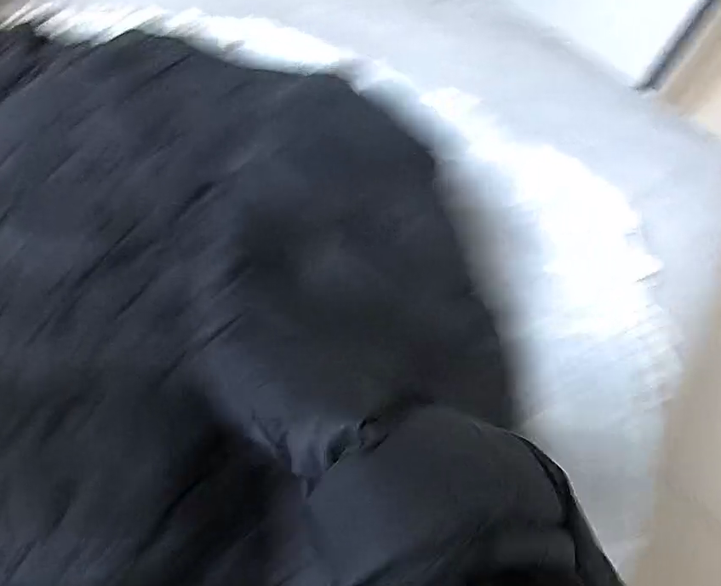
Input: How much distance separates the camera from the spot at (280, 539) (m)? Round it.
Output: about 0.16 meters
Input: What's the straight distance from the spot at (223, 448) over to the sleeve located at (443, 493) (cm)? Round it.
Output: about 10 centimeters
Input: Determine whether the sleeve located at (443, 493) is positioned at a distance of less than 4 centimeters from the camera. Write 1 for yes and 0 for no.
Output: 0
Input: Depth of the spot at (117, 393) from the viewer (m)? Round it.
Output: about 0.17 meters
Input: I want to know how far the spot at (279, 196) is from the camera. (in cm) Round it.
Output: about 24 centimeters
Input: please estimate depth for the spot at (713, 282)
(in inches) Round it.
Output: about 18 inches
